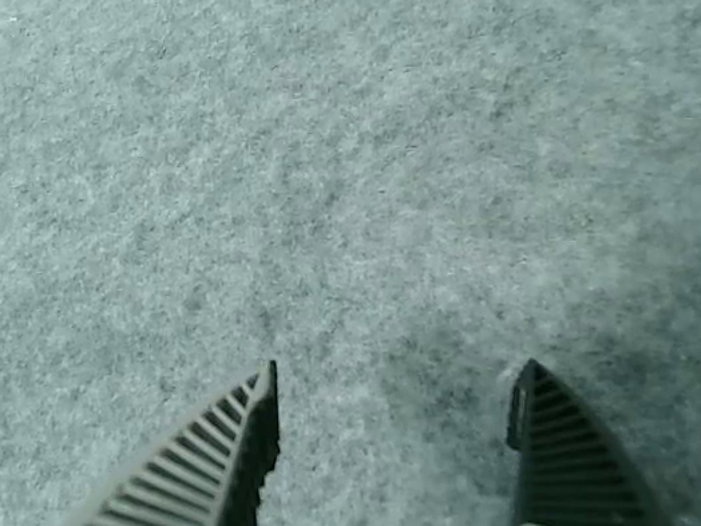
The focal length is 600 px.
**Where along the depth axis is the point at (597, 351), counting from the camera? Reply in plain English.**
From the viewpoint of this photo, the point at (597, 351) is 15.7 cm away.

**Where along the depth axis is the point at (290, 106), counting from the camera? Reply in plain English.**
From the viewpoint of this photo, the point at (290, 106) is 22.9 cm away.

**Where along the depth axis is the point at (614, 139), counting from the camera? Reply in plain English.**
From the viewpoint of this photo, the point at (614, 139) is 17.9 cm away.

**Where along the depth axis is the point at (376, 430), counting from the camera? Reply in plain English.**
From the viewpoint of this photo, the point at (376, 430) is 16.9 cm away.

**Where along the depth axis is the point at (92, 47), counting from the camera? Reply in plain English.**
From the viewpoint of this photo, the point at (92, 47) is 29.2 cm away.

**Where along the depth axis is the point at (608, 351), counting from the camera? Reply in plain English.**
From the viewpoint of this photo, the point at (608, 351) is 15.6 cm away.

